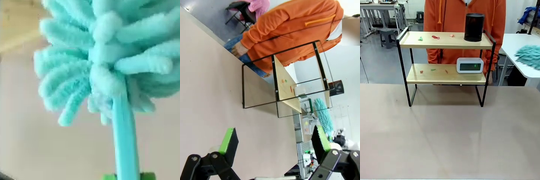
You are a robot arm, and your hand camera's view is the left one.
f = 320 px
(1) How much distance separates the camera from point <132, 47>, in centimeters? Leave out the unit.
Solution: 14
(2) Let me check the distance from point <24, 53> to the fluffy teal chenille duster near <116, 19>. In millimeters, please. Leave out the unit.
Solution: 946
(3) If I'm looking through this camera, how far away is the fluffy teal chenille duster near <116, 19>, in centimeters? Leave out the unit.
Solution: 14
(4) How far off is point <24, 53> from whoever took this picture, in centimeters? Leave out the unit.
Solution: 105
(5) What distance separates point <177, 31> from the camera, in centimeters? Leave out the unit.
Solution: 14
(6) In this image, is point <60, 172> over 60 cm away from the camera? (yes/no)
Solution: Yes
